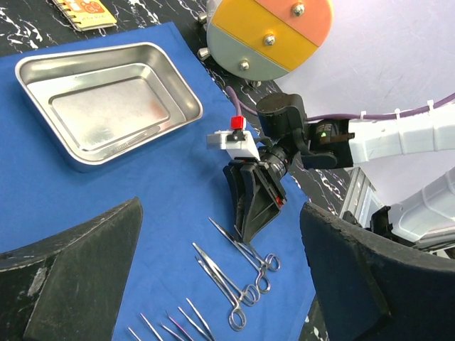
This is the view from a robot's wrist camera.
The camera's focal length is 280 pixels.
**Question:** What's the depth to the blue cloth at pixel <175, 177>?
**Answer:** about 44.4 centimeters

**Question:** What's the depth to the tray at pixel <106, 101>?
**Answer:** about 42.8 centimeters

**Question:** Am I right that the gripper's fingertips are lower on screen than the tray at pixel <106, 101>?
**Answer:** yes

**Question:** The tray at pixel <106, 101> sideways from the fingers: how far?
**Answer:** 17.9 centimeters left

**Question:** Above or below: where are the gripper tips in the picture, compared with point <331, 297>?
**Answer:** above

